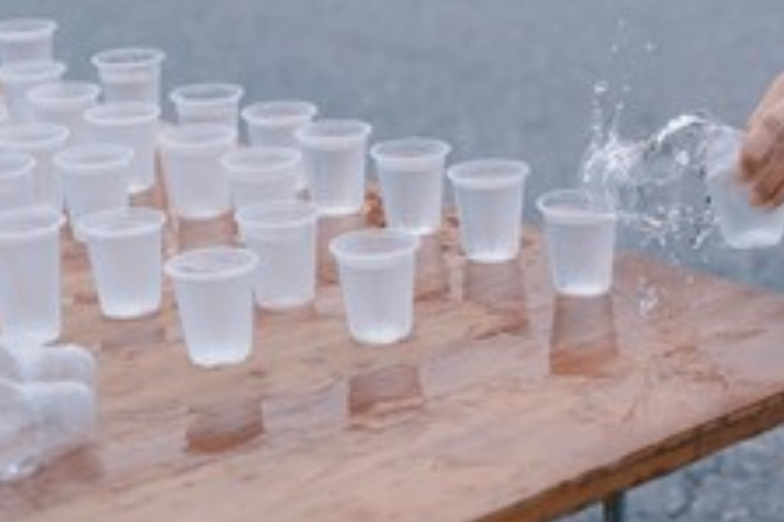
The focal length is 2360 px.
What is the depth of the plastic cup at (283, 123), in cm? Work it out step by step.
Edge pixels: (240, 114), (318, 114)
Physical size ≈ 9.6 cm
Apparent size = 318 - 240 = 78 px
Distance from the camera = focal length * physical size / apparent size = 2360 * 9.6 / 78 = 290.5 cm
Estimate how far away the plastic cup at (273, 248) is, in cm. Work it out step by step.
Edge pixels: (279, 199), (279, 311)
Physical size ≈ 11.5 cm
Apparent size = 311 - 199 = 112 px
Distance from the camera = focal length * physical size / apparent size = 2360 * 11.5 / 112 = 242.3 cm
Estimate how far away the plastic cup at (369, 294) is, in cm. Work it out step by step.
Edge pixels: (374, 228), (374, 346)
Physical size ≈ 11.7 cm
Apparent size = 346 - 228 = 118 px
Distance from the camera = focal length * physical size / apparent size = 2360 * 11.7 / 118 = 234.0 cm
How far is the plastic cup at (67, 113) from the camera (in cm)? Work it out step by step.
Edge pixels: (26, 98), (98, 98)
Physical size ≈ 8.9 cm
Apparent size = 98 - 26 = 72 px
Distance from the camera = focal length * physical size / apparent size = 2360 * 8.9 / 72 = 291.7 cm
